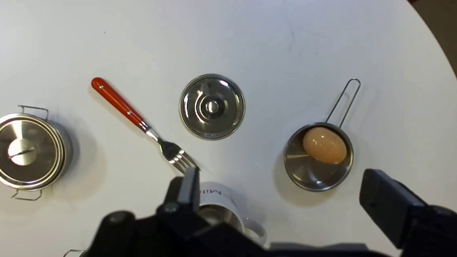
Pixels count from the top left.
Input: How far should the jaws open to grab the brown egg, in centimetres? Digits only.
Output: 4.4
Input: Next: overall length of the brown egg. Give it in centimetres. Digits only.
Output: 6.2
Input: Taking depth into account, what's the distance between the brown egg near (325, 146) and the red-handled fork near (116, 101), in centimetres? Digits only.
Output: 29.1
Input: At what distance from the camera does the steel lid appear, in centimetres? Digits only.
Output: 41.7
Input: Depth to the mug, please. Give it in centimetres. Digits only.
Output: 37.1
